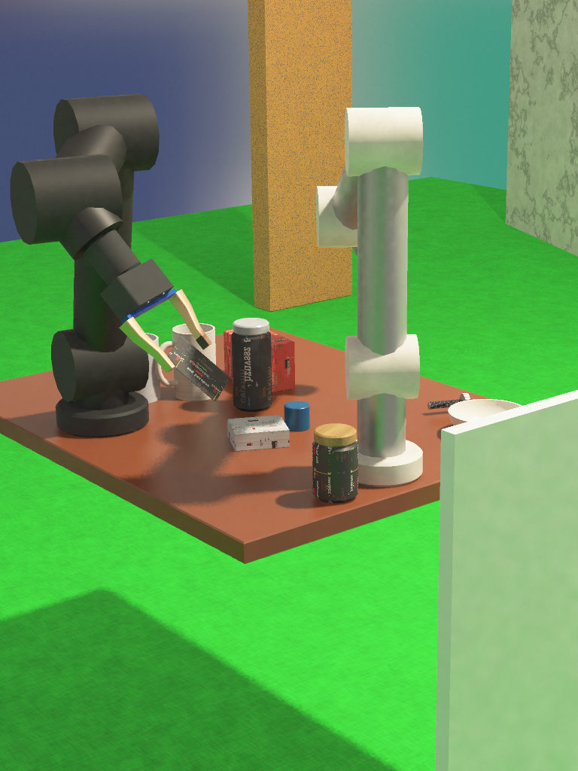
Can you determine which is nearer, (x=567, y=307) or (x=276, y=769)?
(x=276, y=769)

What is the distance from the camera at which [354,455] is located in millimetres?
1937

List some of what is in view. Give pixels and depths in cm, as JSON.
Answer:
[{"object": "box", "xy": [258, 433], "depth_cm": 214.7}, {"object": "jar", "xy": [251, 364], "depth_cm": 229.3}]

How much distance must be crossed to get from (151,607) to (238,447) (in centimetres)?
104.5

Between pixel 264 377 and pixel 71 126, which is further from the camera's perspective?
pixel 264 377

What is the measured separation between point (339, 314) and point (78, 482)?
1.82 meters

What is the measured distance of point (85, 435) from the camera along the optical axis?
2213mm

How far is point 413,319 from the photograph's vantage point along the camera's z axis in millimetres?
5313

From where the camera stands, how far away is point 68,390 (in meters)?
2.22

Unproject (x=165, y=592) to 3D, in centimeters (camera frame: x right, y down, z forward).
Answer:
(-26.3, 44.2, 316.5)

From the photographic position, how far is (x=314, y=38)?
5.28 m

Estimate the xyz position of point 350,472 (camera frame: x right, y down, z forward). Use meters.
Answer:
(0.080, 0.114, 1.939)

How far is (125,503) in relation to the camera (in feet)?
12.01

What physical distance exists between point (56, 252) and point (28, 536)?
10.472 feet

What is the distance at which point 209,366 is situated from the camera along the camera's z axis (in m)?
1.96

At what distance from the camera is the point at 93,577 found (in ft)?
10.64

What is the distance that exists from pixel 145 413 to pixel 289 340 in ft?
0.97

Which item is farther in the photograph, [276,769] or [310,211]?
[310,211]
